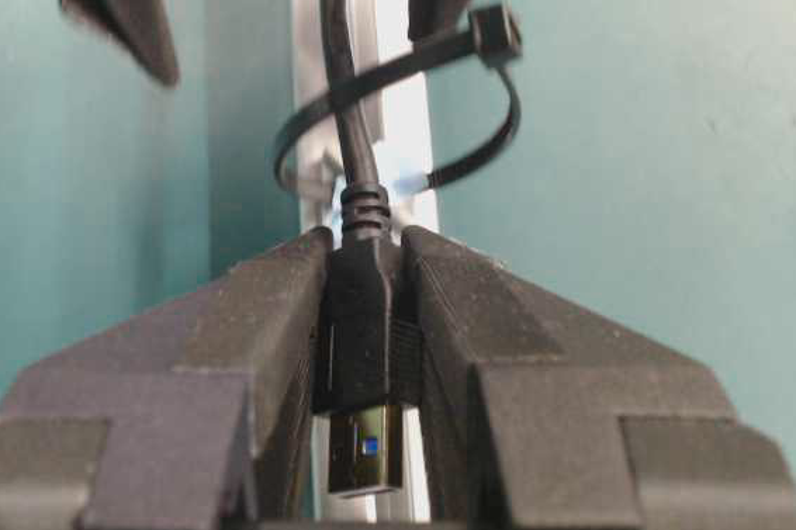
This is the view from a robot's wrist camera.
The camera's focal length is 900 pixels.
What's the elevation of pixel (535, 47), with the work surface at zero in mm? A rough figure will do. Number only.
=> 0
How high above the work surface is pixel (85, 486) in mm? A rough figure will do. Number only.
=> 150
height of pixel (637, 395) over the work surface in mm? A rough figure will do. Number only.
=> 147
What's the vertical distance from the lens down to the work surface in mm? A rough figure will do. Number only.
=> 211
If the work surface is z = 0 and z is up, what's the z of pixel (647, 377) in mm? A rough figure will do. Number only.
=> 146
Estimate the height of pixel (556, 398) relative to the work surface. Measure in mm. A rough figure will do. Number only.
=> 147
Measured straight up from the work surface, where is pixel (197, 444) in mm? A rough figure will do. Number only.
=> 148
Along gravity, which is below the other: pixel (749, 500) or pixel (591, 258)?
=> pixel (591, 258)
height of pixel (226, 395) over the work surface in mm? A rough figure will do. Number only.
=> 145
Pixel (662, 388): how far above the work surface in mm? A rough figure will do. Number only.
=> 147
